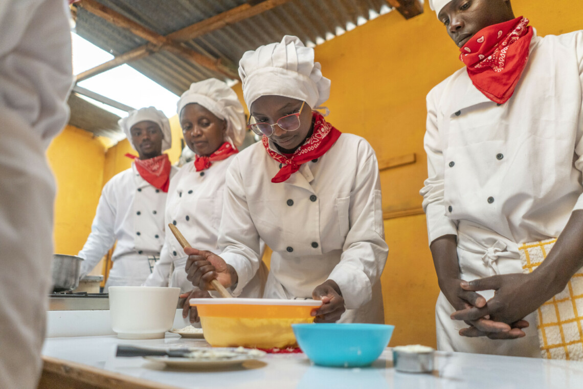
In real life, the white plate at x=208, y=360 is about 22cm long.
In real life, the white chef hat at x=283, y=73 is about 31cm long.
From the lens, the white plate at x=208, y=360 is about 111cm away.
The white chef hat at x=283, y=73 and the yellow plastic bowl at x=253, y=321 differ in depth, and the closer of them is the yellow plastic bowl.
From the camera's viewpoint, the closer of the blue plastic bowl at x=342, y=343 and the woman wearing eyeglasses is the blue plastic bowl.
